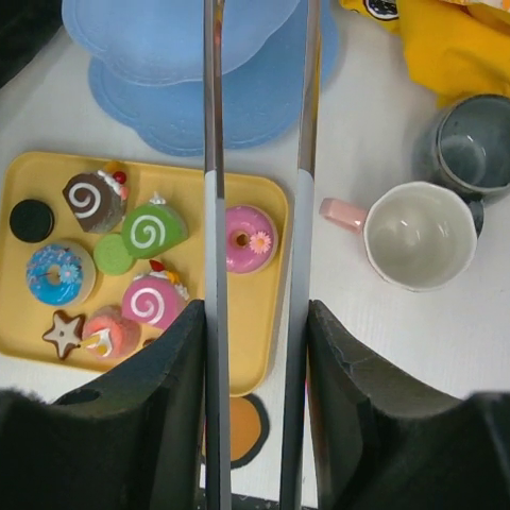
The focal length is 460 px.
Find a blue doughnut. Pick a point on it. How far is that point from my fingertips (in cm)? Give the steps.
Where the fingertips would meet: pixel (257, 308), depth ~ 15.0 cm
Blue doughnut: pixel (63, 259), depth ~ 45.5 cm
Forward = object depth - fingertip depth = 45.5 - 15.0 = 30.5 cm
Right of the fingertips ~ -19.6 cm
Down from the fingertips ~ -1.4 cm
Straight-line distance = sqrt(forward**2 + right**2 + down**2) = sqrt(30.5**2 + (-19.6)**2 + (-1.4)**2) = 36.3 cm
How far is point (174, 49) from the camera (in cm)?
37.0
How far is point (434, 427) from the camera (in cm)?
4.3
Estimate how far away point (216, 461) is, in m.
0.119
